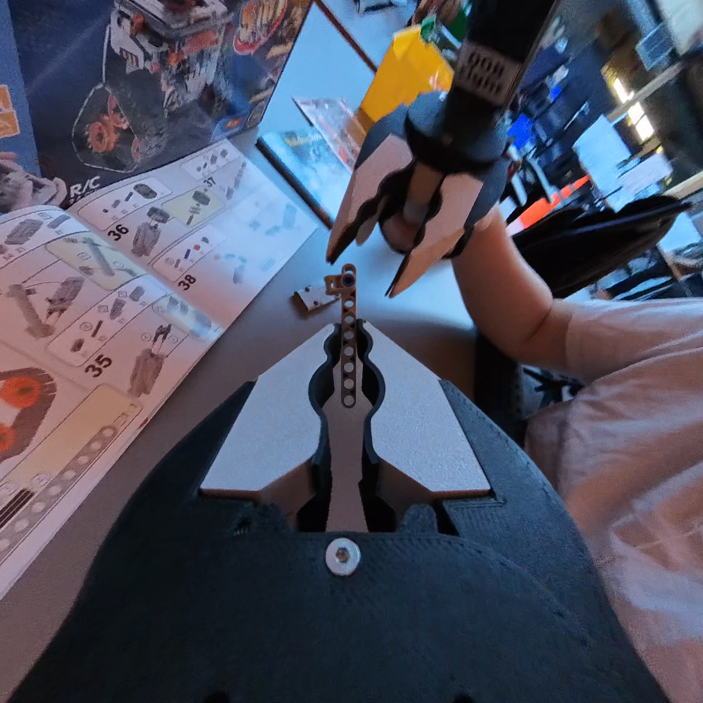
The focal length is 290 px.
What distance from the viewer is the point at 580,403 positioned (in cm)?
34.0

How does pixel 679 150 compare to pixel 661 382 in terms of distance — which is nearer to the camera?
pixel 661 382

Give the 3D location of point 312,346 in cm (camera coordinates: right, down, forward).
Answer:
(-1.5, -0.2, 11.4)

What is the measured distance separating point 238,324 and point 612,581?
382 mm

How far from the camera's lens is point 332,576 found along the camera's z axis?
4.8 cm

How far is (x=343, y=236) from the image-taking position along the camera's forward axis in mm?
178

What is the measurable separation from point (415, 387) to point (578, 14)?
7.044m

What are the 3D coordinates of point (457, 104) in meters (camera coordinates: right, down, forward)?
(0.076, -0.176, 0.211)

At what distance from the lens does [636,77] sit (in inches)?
174.87

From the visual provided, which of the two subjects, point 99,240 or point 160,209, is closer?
point 99,240

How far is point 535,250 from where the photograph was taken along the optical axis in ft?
3.477

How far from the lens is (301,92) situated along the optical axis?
0.427 meters

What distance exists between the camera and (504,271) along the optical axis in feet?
1.177

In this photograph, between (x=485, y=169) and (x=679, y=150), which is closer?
(x=485, y=169)

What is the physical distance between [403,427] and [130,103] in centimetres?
24.2

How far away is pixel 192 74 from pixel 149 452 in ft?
0.814

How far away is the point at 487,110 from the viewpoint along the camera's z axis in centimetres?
21.2
